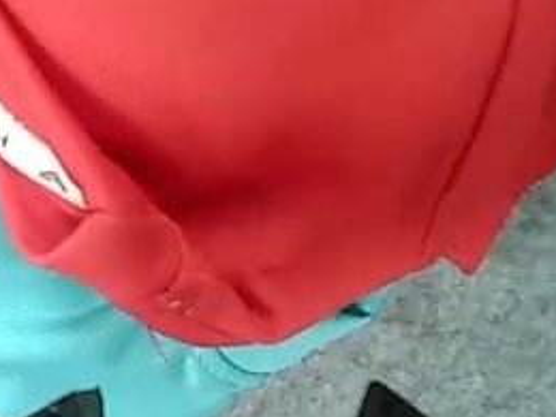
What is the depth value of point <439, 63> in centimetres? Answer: Its depth is about 14.2 cm.
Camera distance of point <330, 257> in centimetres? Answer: Close to 15.4 cm.
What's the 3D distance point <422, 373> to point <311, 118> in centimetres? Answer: About 10.6 cm apart.
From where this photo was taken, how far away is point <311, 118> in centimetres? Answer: Point <311, 118> sits about 14.1 cm away.
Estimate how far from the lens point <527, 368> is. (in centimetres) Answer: Around 23.0 cm.
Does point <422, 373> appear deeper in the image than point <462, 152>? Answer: yes
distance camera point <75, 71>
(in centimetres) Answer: About 13.5 cm.
